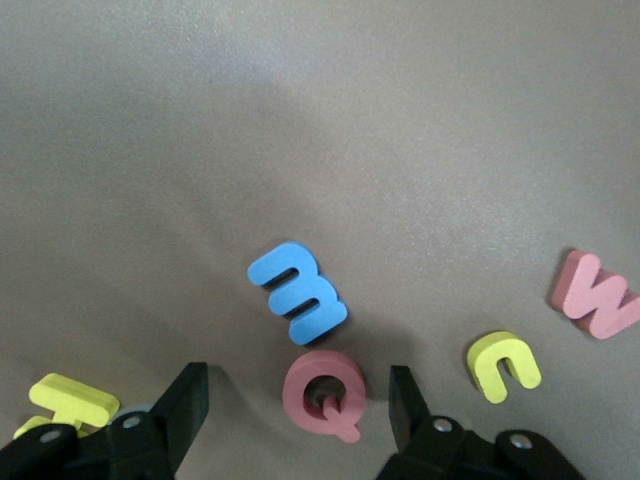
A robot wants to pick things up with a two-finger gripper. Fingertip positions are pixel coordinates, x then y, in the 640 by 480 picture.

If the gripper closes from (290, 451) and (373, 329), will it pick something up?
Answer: Yes

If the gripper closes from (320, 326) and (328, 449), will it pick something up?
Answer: No

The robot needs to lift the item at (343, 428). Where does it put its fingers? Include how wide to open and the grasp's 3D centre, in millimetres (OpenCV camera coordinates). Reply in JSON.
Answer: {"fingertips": [[257, 391], [390, 388]], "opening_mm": 53, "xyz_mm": [0, 58, 153]}

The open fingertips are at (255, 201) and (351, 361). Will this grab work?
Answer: No

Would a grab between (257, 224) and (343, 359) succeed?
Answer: No

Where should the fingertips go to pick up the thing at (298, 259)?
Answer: [[248, 320], [349, 255]]

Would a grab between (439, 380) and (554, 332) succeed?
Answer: Yes

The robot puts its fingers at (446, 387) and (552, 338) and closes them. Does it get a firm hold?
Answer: Yes

